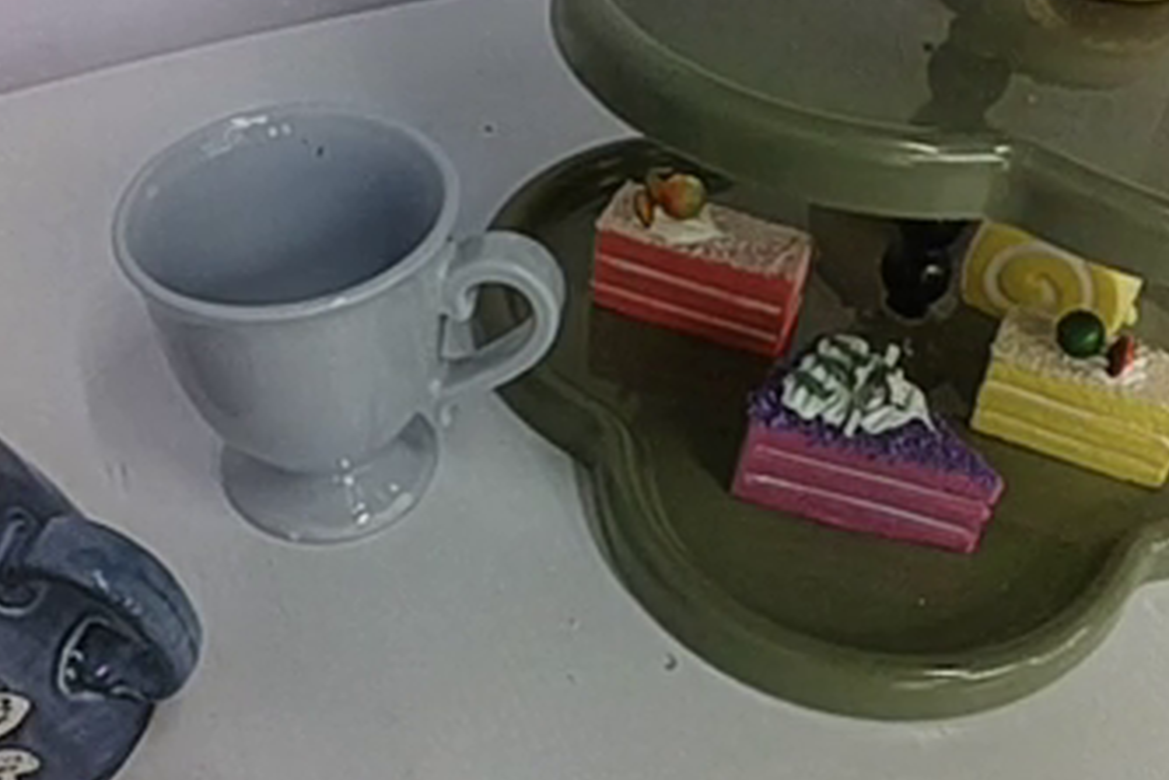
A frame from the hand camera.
Q: If someone blew on the white cup from the side facing the middle of the photo, which way would it drift in the image, left or right?
A: left
Q: If the photo were rotated 90 degrees clockwise, would the purple-topped cake located at [873, 445] appear above or below the yellow cake located at [1086, 393]?
A: above
Q: Which side of the white cup, right or left in the camera view, faces away from the purple-topped cake located at [873, 445]?
A: left
Q: Quick one: tapping the yellow cake located at [1086, 393] to move it nearer the red cake located at [701, 264]. right or left side, as seen in the image?
A: right
